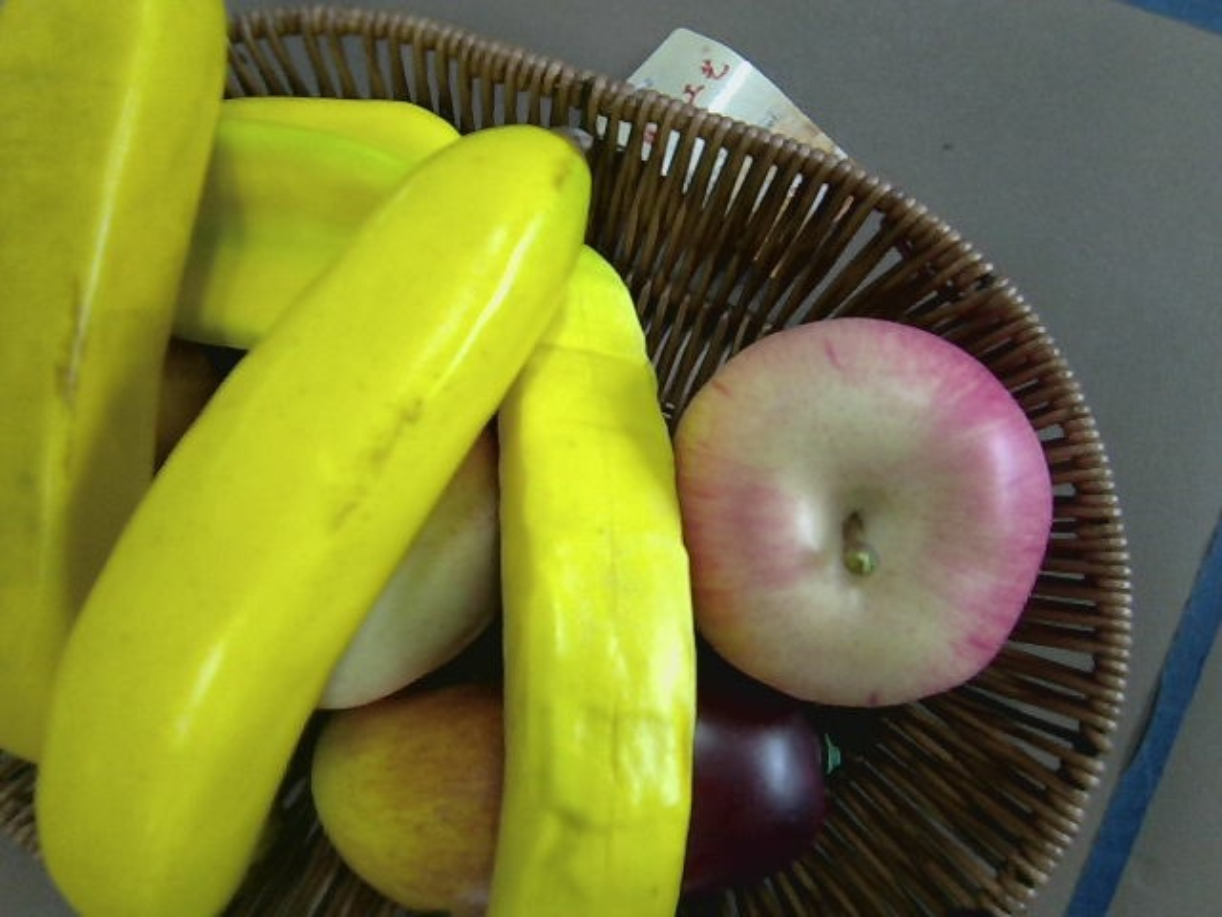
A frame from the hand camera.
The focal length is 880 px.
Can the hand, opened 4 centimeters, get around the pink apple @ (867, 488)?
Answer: no
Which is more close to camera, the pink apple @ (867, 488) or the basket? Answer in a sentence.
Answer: The nearer to the camera, of the pink apple @ (867, 488) and the basket, is the pink apple.
